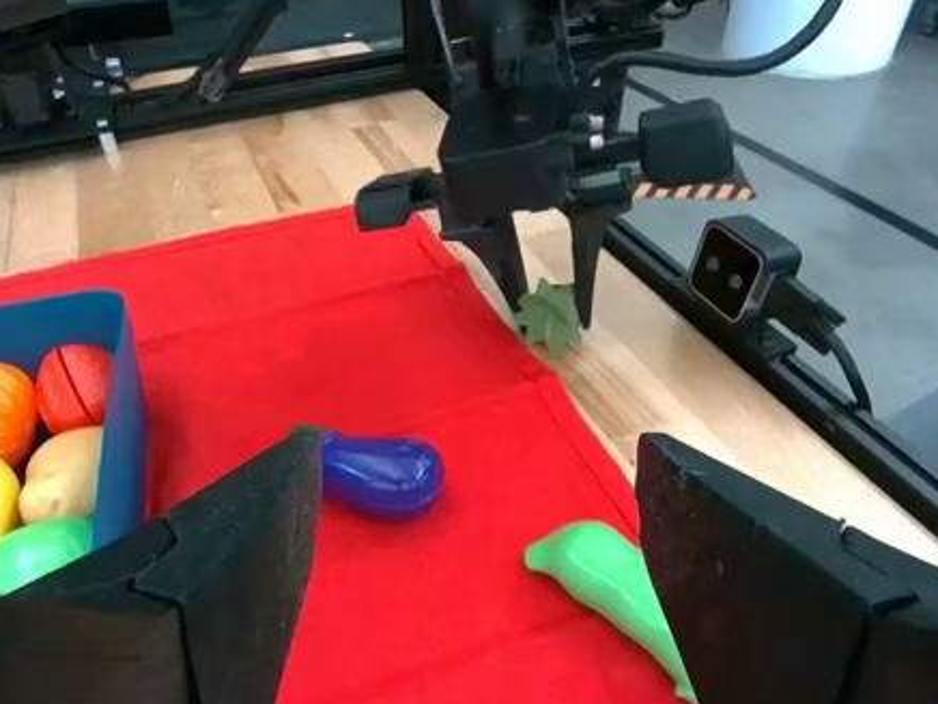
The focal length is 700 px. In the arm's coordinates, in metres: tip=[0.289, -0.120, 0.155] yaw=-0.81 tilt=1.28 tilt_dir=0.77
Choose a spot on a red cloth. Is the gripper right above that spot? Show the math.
Red cloth: pixel (317, 324)
Going straight down, the gripper lands: below the picture
Offset right in the picture ~ -0.074 m
Offset up in the picture ~ 0.254 m
Picture right, in the arm's axes = (cos(yaw), sin(yaw)) = (cos(-0.81), sin(-0.81)) = (0.689, -0.724)
Picture up, in the arm's axes = (-sin(yaw), cos(yaw)) = (0.724, 0.689)
Move = offset right * picture right + offset up * picture up = -0.074 * (0.689, -0.724) + 0.254 * (0.724, 0.689) = (0.133, 0.229) m
Goal = tip + move = (0.289, -0.120) + (0.133, 0.229) = (0.422, 0.109) m
Distance to move = sqrt(0.133**2 + 0.229**2) = 0.265 m
Lined up (within 0.02 m)? 0.265 >= 0.02, so no
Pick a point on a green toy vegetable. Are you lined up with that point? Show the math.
Green toy vegetable: pixel (586, 554)
Going straight down, the gripper lands: below the picture
Offset right in the picture ~ 0.046 m
Offset up in the picture ~ 0.080 m
Picture right, in the arm's axes = (cos(yaw), sin(yaw)) = (cos(-0.81), sin(-0.81)) = (0.689, -0.724)
Picture up, in the arm's axes = (-sin(yaw), cos(yaw)) = (0.724, 0.689)
Move = offset right * picture right + offset up * picture up = 0.046 * (0.689, -0.724) + 0.080 * (0.724, 0.689) = (0.090, 0.022) m
Goal = tip + move = (0.289, -0.120) + (0.090, 0.022) = (0.379, -0.098) m
Distance to move = sqrt(0.090**2 + 0.022**2) = 0.093 m
Lined up (within 0.02 m)? 0.093 >= 0.02, so no
